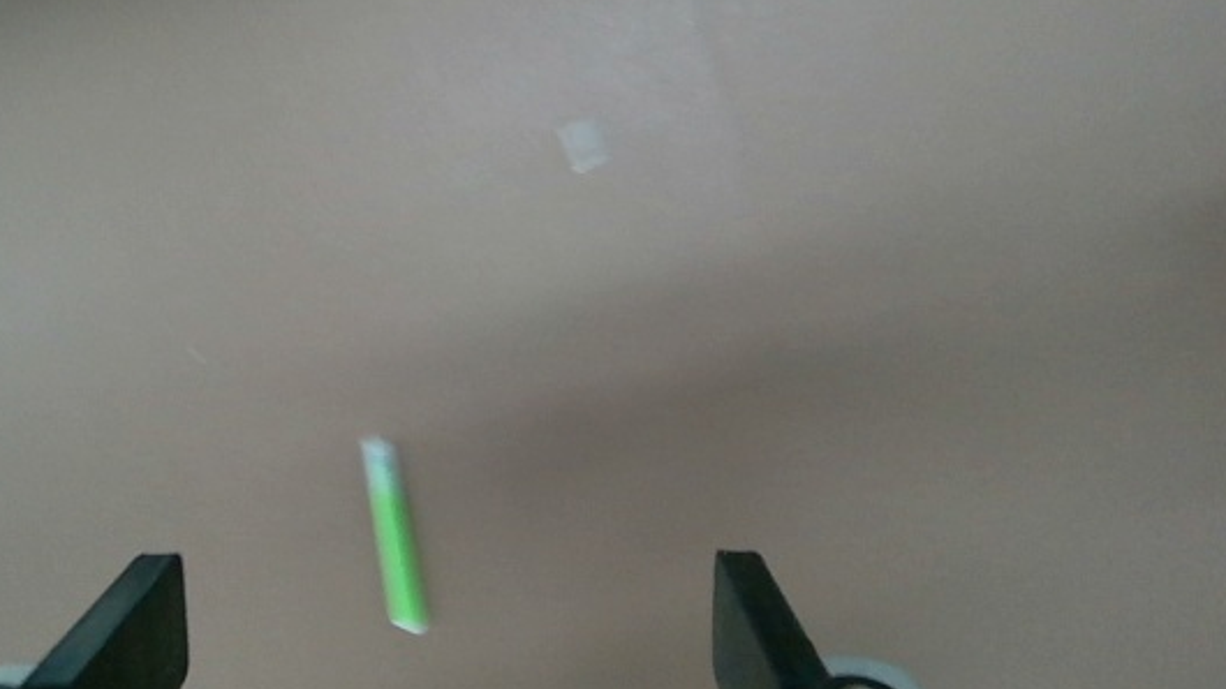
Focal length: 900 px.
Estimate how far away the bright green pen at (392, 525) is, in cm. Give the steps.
Physical span ≈ 13.8 cm
Opposite edges: (377, 438), (411, 632)
Span in pixels = √((411 − 377)² + (632 − 438)²) = 197 px
Depth = focal length × physical span ÷ span in pixels = 900 × 13.8 ÷ 197 = 63.0 cm
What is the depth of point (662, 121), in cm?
55.7
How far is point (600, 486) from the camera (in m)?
0.587
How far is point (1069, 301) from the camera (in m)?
0.538
